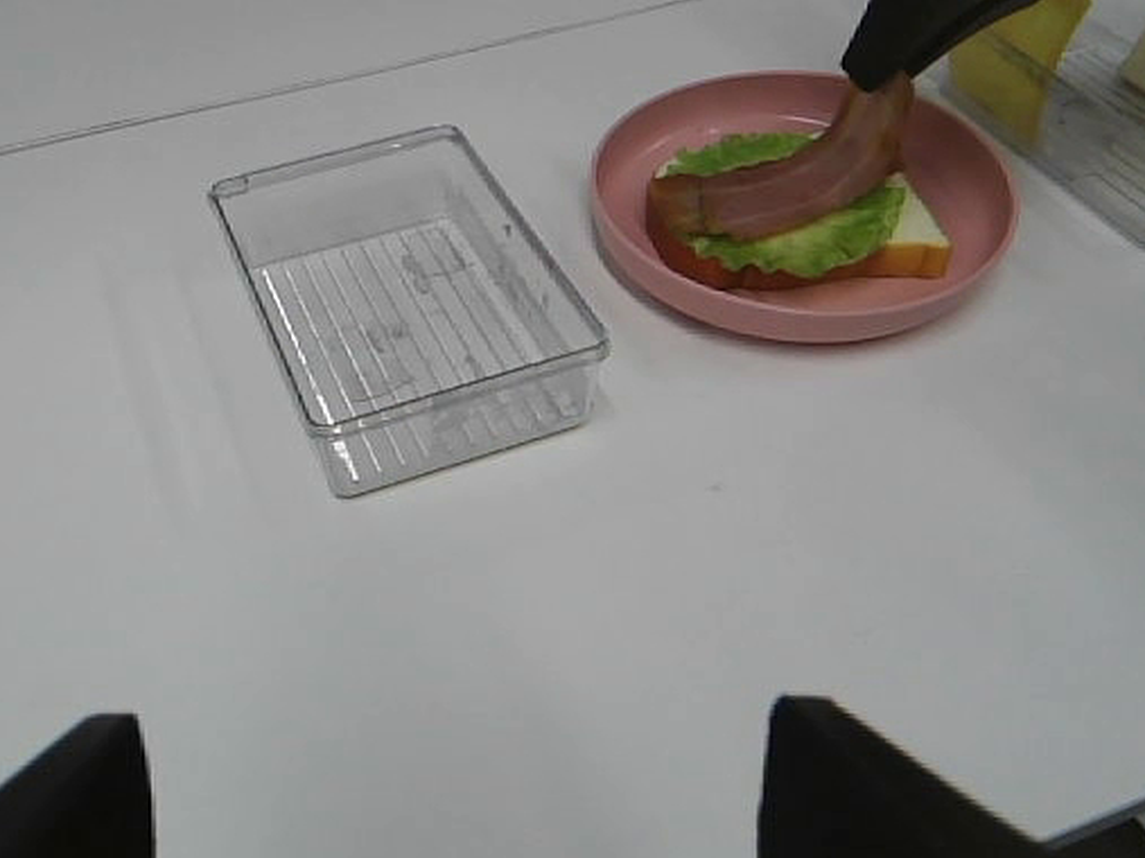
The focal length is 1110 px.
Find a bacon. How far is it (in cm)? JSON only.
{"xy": [764, 199], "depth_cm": 54.9}
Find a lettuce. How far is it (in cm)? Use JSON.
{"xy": [850, 233], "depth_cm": 53.9}
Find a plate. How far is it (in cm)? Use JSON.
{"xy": [956, 168], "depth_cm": 58.2}
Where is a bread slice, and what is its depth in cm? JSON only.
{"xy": [915, 251], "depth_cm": 53.8}
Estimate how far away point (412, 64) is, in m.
0.718
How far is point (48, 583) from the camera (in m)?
0.452
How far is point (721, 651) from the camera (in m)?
0.418
